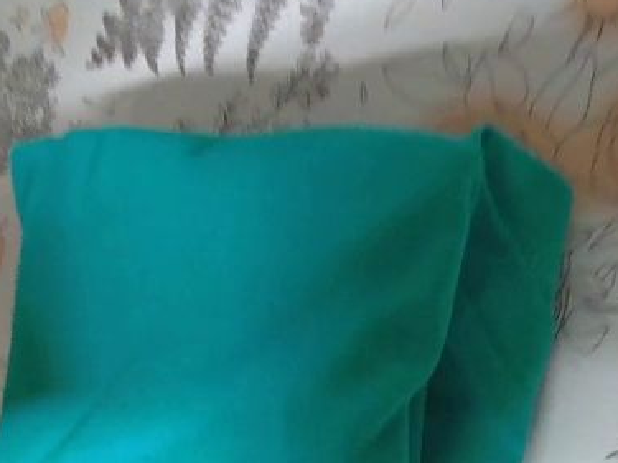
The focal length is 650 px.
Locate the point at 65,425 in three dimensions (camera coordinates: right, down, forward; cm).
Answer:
(-6.4, 5.1, 16.6)

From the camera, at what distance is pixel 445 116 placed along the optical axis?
0.165 metres

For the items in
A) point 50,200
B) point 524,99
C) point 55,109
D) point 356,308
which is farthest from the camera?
point 55,109

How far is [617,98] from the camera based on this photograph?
0.143m

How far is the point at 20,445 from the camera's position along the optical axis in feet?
0.578

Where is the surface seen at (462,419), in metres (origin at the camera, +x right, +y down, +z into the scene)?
(0.033, 0.040, 0.134)

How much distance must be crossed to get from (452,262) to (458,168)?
18 mm

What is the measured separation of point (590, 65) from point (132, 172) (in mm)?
111

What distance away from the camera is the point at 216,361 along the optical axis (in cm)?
14.0

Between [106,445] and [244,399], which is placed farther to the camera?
[106,445]

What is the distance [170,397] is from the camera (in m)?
0.145

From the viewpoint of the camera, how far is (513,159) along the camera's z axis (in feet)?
0.448

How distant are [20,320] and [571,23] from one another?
16.3 cm

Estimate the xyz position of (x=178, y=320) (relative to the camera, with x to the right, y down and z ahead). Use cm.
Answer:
(-3.0, 2.1, 14.8)

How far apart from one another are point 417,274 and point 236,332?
0.137 feet

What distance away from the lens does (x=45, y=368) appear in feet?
0.567

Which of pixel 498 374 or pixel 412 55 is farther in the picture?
pixel 412 55

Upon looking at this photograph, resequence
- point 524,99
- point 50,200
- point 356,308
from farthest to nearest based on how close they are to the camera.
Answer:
point 50,200
point 524,99
point 356,308

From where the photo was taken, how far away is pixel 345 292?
5.05 inches

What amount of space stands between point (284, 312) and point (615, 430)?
0.239ft

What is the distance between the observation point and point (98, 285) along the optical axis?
0.164 meters

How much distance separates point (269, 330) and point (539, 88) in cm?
8.5
